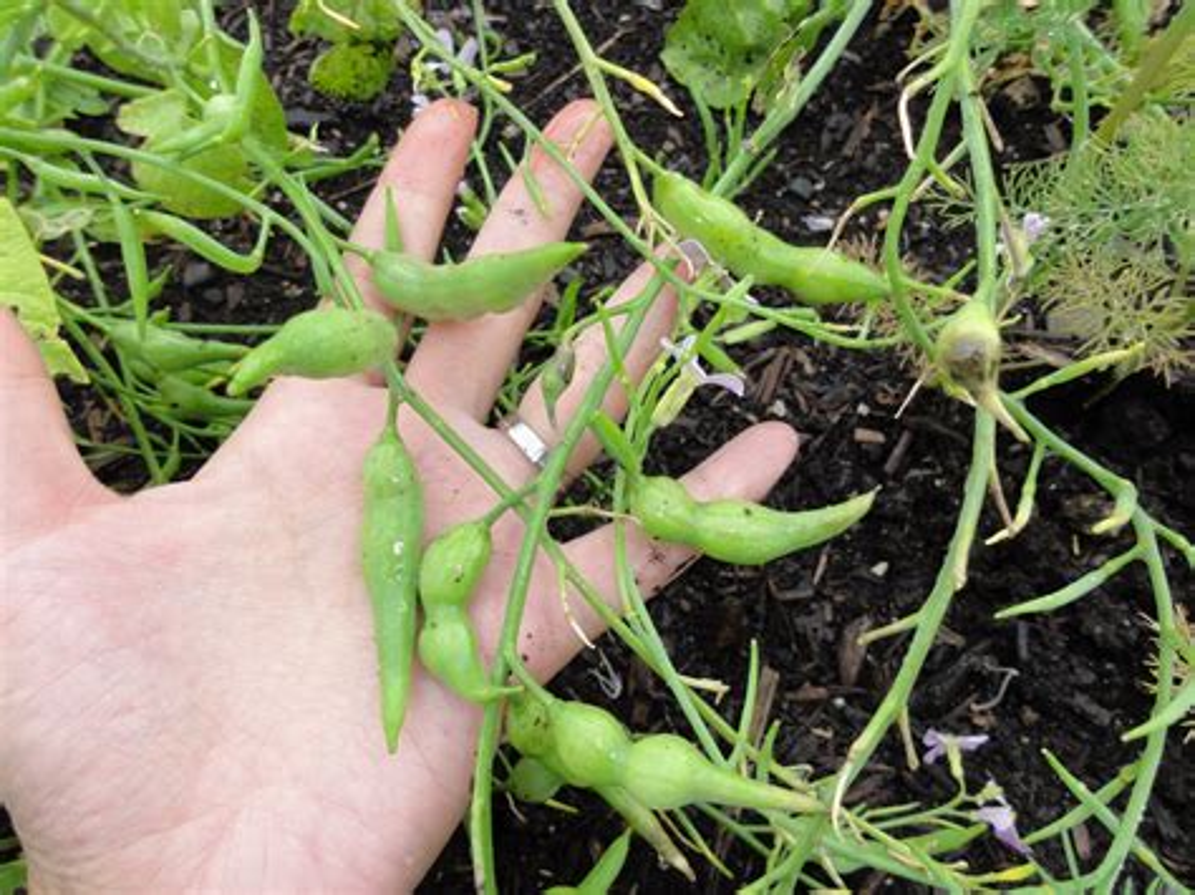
How long is the green seed pod @ (392, 568), in inches? Tell me briefly.
About 2.6 inches.

How wide does the green seed pod @ (392, 568) measure, in inches? Tell me briefly.
I'd estimate 0.4 inches.

